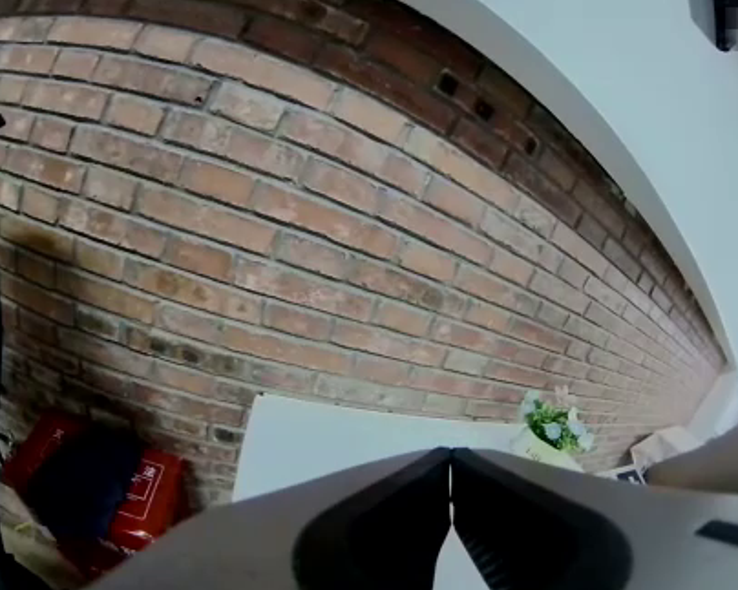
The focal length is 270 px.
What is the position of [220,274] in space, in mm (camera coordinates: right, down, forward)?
(-244, -34, 448)

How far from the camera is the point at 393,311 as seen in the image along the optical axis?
0.511 metres

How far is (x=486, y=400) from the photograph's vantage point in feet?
2.051

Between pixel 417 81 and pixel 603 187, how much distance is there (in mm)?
491

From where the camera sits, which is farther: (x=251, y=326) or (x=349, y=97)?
(x=251, y=326)

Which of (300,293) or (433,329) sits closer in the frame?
(300,293)

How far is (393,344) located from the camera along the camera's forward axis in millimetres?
532

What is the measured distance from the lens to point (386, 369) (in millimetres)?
547

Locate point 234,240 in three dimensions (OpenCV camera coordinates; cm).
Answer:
(-21.4, -8.7, 43.6)

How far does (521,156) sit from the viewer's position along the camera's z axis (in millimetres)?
447

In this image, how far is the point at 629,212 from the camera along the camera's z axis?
1.684ft

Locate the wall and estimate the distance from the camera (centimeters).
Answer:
(254, 198), 42.2 centimeters

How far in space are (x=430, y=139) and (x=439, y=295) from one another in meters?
0.279

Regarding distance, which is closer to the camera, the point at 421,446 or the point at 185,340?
the point at 185,340

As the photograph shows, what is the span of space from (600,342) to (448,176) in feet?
2.282

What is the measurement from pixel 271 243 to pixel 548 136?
55.6 cm

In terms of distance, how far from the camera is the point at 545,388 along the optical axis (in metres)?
0.655

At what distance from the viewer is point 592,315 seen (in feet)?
1.972
